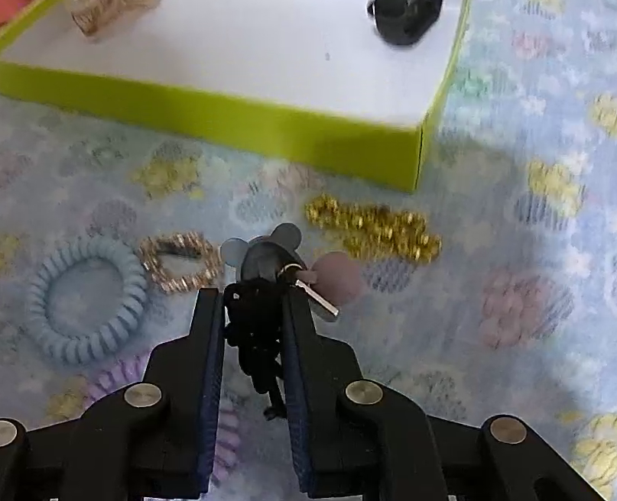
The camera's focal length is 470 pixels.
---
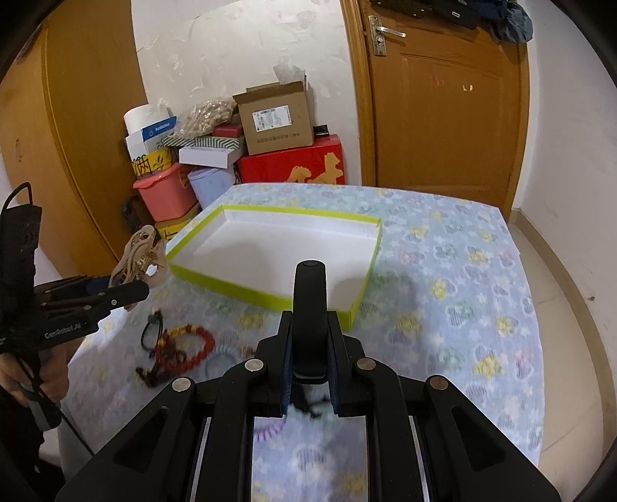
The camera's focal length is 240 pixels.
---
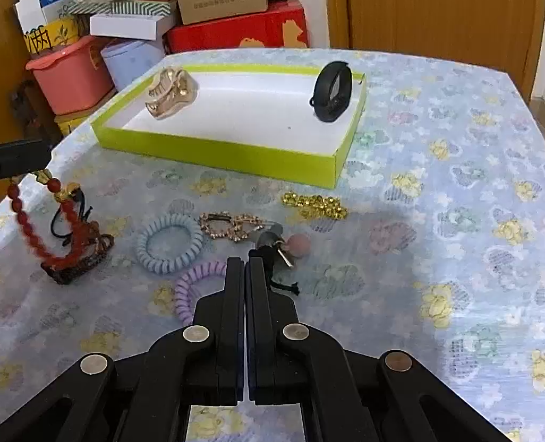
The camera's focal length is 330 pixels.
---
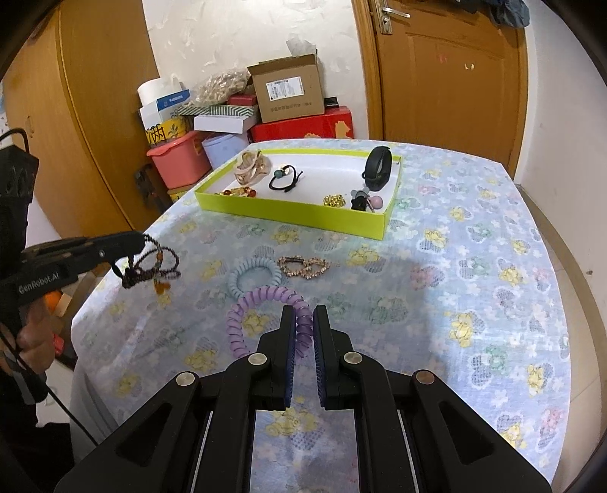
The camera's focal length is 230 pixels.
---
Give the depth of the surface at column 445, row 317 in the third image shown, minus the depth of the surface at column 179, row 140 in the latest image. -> -56.3 cm
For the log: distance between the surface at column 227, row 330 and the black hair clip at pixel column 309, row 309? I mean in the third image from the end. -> 17.4 cm
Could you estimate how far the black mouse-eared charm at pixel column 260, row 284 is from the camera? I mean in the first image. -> 12.2 cm
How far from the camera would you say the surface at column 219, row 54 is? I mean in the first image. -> 23.7 cm
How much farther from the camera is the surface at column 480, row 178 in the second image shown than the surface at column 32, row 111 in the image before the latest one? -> 16.2 cm
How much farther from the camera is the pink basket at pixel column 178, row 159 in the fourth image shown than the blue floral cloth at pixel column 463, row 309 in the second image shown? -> 57.1 cm
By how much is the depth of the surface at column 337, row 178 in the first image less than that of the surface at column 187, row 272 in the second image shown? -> 10.2 cm
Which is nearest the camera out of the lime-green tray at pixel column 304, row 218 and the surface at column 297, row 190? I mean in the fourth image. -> the lime-green tray at pixel column 304, row 218
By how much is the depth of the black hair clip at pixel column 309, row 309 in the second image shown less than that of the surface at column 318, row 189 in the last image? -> 21.4 cm
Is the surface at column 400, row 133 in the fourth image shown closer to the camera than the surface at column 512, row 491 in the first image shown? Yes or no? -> no
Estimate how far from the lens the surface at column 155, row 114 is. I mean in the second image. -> 69.3 cm
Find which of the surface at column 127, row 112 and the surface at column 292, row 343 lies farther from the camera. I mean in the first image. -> the surface at column 127, row 112
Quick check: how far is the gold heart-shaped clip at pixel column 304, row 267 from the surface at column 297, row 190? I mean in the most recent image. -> 14.4 cm
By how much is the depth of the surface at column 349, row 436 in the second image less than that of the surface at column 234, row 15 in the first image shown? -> 11.4 cm
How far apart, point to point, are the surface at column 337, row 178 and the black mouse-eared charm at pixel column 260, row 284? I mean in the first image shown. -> 7.7 cm
